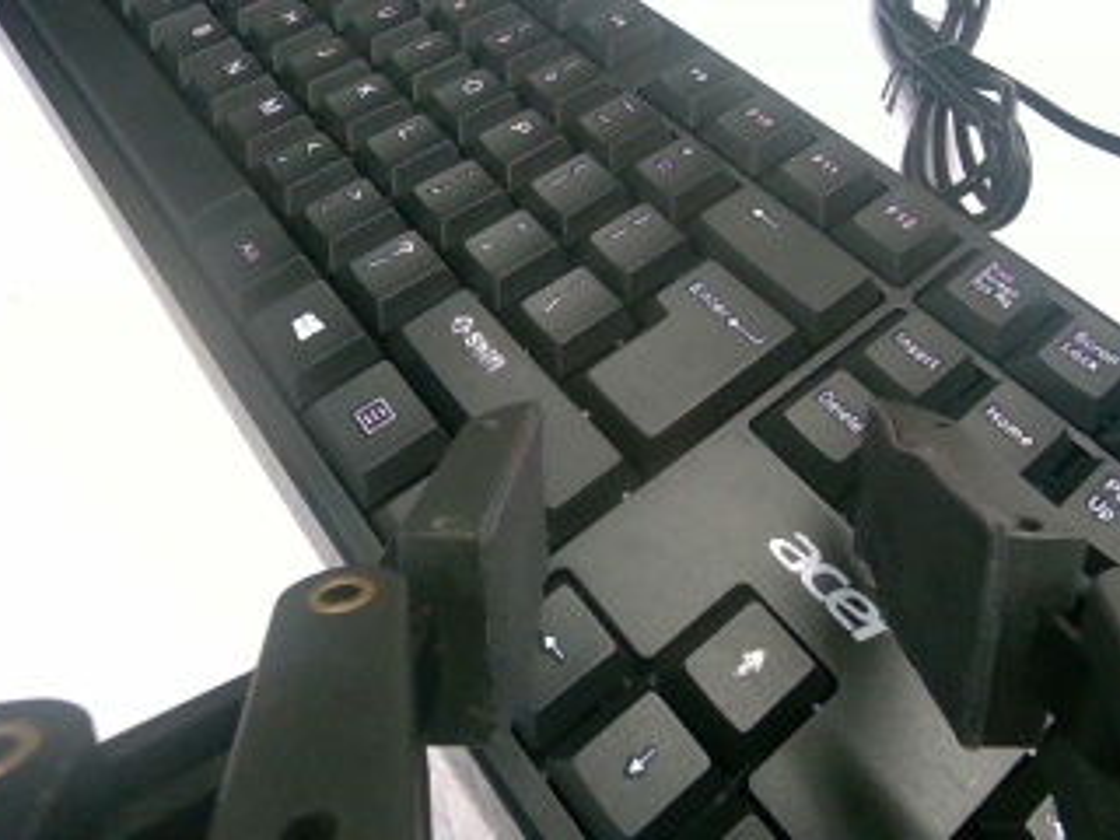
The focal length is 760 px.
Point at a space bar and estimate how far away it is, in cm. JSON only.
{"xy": [187, 173], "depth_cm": 15.6}
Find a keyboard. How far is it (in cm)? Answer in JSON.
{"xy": [481, 204], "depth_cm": 14.7}
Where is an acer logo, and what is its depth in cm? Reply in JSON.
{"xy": [824, 582], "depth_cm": 11.2}
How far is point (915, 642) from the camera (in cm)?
8.2
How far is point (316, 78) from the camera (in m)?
0.17
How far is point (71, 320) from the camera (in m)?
0.16
